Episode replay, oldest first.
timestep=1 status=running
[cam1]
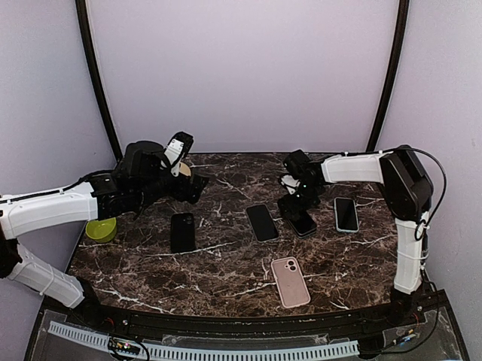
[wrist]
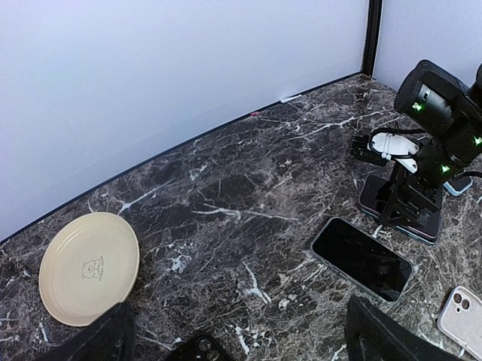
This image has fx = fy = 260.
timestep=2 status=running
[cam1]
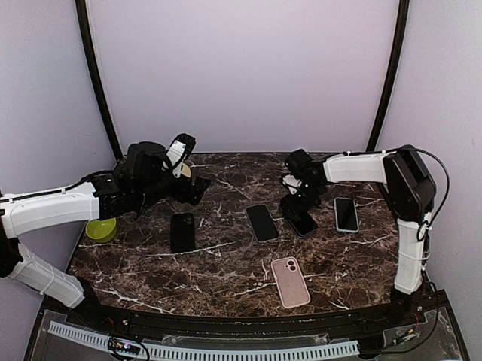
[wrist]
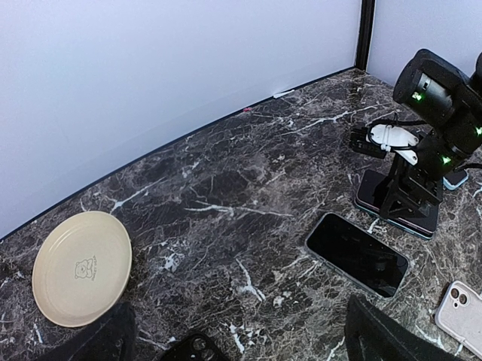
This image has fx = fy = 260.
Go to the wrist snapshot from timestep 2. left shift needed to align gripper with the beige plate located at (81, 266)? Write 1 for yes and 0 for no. 1
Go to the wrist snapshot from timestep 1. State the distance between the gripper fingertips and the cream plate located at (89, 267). 0.368 meters
